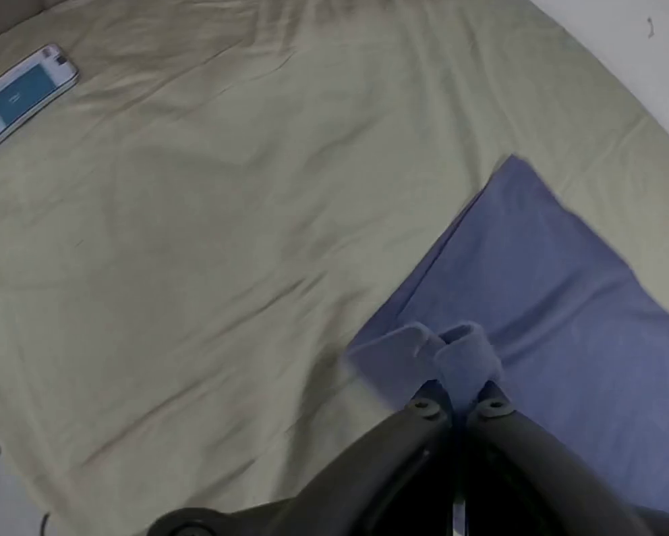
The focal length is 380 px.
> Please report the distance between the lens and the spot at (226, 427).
21.0 cm.
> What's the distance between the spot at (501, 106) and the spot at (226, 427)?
45.7 cm.
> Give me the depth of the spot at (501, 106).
42.4 cm.
